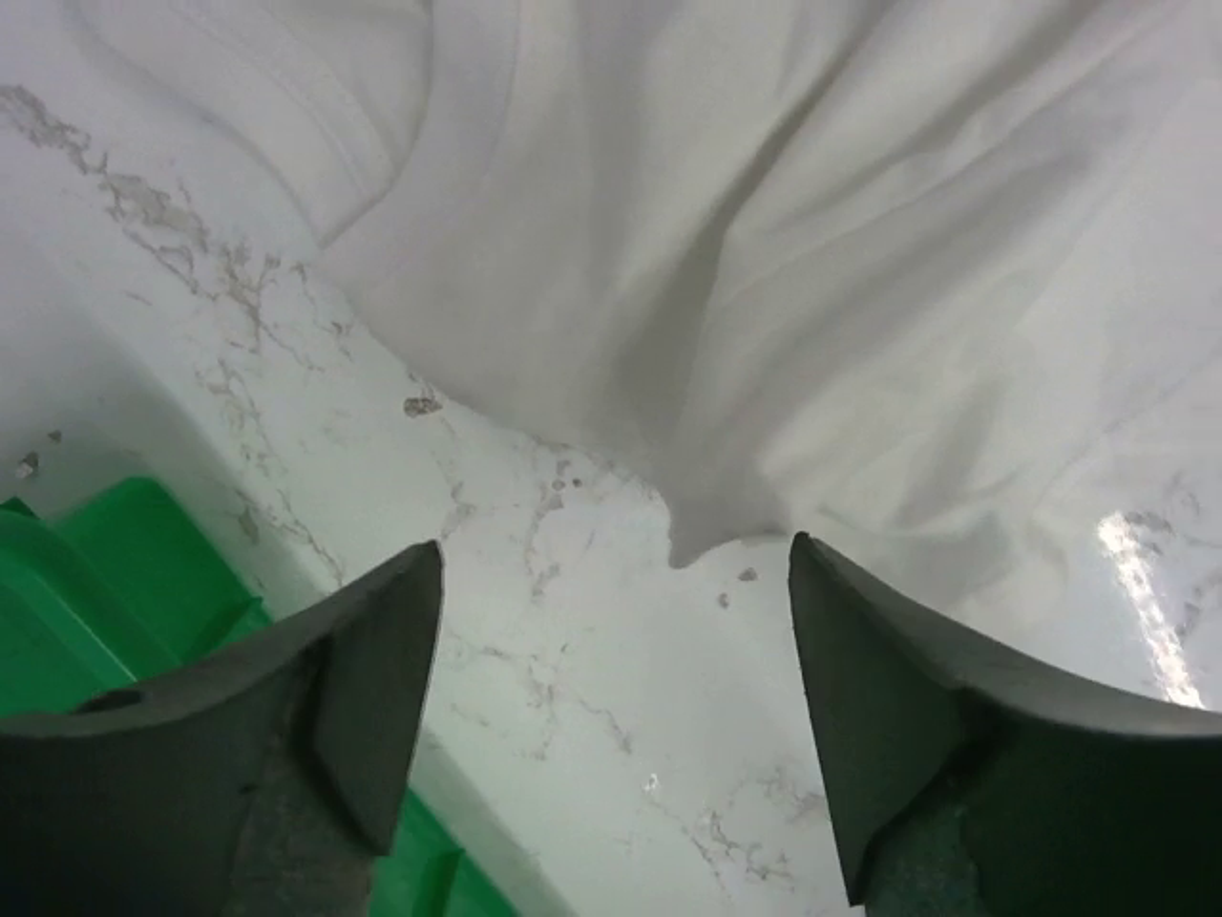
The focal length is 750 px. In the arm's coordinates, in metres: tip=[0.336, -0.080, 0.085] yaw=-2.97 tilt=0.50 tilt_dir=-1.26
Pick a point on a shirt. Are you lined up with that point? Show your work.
Shirt: at (766, 287)
Spot straight below the gripper: (633, 435)
Error right in the image ≈ 0.033 m
Error up in the image ≈ 0.043 m
Image right, in the arm's axes = (cos(yaw), sin(yaw)) = (cos(-2.97), sin(-2.97)) = (-0.985, -0.171)
Image up, in the arm's axes = (-sin(yaw), cos(yaw)) = (0.171, -0.985)
Move = error right × image right + error up × image up = 0.033 × (-0.985, -0.171) + 0.043 × (0.171, -0.985) = (-0.025, -0.048) m
New position = tip + move = (0.336, -0.080) + (-0.025, -0.048) = (0.311, -0.128) m
Length of the move = √((-0.025)² + (-0.048)²) = 0.054 m
Lined up (within 0.02 m)? 0.054 ≥ 0.02, so no
